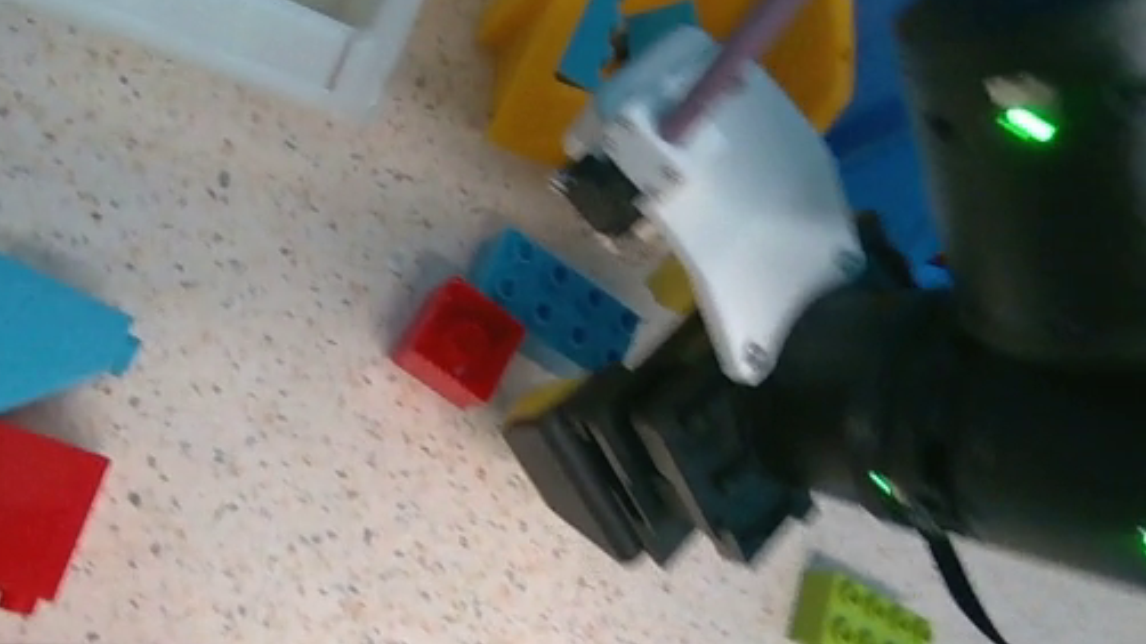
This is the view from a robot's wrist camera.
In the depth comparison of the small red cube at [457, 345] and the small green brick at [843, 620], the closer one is the small red cube.
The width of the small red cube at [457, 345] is 0.034 metres.
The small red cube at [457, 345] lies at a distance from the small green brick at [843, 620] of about 0.200 metres.
